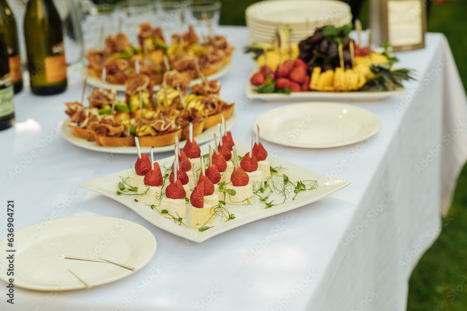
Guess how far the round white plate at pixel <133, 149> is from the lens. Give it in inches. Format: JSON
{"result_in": 48.1}
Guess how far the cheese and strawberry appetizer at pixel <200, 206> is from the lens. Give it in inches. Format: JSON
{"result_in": 39.1}
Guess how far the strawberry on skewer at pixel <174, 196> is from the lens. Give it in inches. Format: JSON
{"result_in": 39.8}
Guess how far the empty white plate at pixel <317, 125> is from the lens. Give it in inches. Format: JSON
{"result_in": 53.3}
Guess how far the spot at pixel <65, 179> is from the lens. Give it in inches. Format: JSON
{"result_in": 46.6}
